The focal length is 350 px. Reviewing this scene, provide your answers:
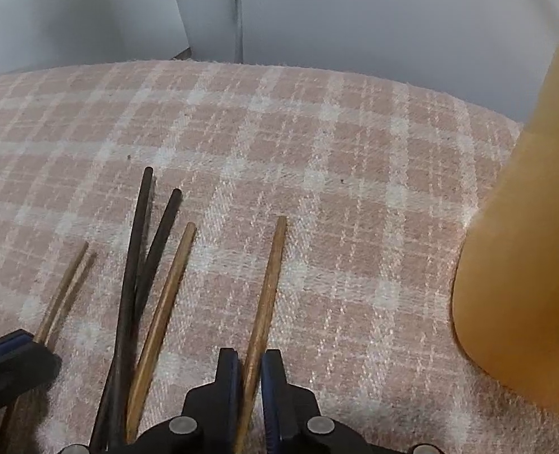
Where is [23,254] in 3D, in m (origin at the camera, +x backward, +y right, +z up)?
(-0.146, -0.134, -0.011)

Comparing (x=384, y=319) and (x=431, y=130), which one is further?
(x=431, y=130)

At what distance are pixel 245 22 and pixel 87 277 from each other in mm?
364

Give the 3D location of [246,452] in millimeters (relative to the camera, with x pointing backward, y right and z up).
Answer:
(-103, -10, -79)

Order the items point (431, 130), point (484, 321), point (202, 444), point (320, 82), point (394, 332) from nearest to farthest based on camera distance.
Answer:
point (202, 444)
point (484, 321)
point (394, 332)
point (431, 130)
point (320, 82)

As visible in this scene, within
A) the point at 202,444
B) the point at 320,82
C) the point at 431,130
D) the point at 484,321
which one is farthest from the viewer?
the point at 320,82

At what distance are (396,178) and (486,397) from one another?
0.350 feet

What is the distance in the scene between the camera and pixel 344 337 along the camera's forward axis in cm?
12.5

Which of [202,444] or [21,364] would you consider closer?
[202,444]

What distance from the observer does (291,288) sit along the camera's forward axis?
0.14 m

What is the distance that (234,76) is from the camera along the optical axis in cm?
20.2

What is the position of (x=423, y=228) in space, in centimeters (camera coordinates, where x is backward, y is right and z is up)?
(-14.7, 6.5, 0.1)

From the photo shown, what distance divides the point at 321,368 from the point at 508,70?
274 millimetres

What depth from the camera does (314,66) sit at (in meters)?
0.37

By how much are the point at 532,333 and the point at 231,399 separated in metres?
0.09

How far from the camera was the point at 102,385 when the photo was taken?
0.378ft

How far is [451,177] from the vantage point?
161 mm

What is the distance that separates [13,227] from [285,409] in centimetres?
17.7

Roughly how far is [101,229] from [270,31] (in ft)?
1.06

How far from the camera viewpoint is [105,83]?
0.694 ft

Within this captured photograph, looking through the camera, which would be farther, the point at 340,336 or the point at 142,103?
the point at 142,103

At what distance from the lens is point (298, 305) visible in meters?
0.13

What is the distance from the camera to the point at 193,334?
126 mm
